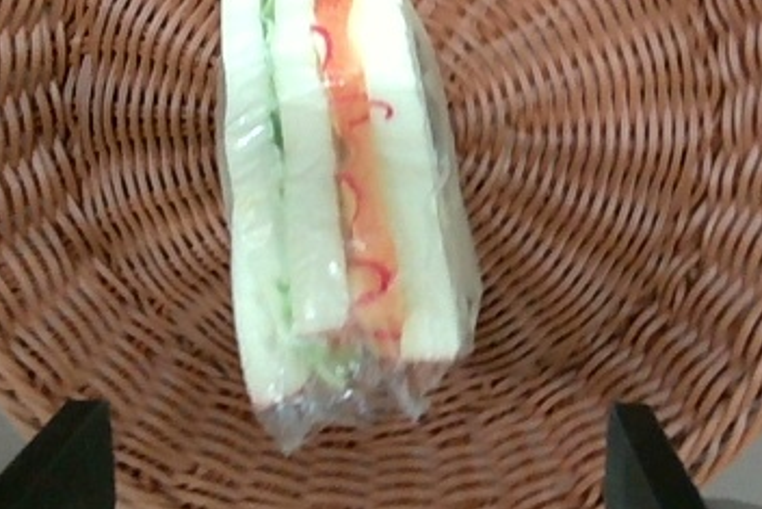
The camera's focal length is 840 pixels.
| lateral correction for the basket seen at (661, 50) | Right |
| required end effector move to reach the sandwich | 0.007 m to the left, 0.042 m up, 0.038 m forward |
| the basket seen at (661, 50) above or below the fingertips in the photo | Above |
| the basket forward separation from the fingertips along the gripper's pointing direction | 0.124 m |
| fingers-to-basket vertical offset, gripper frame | 0.064 m up |
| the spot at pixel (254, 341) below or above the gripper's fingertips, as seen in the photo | Above |
